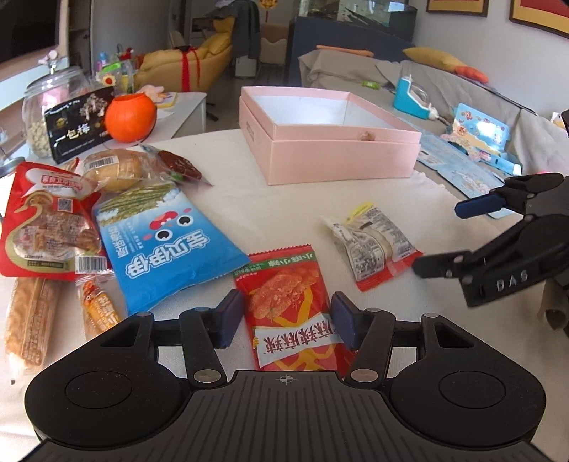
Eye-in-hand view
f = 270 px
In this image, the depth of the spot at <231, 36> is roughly 151.0 cm.
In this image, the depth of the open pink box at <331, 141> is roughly 26.2 cm.
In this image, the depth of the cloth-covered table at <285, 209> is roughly 24.8 cm.
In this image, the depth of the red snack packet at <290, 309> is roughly 15.7 cm.
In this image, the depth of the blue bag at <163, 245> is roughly 17.9 cm.
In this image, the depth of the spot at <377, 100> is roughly 114.3 cm.
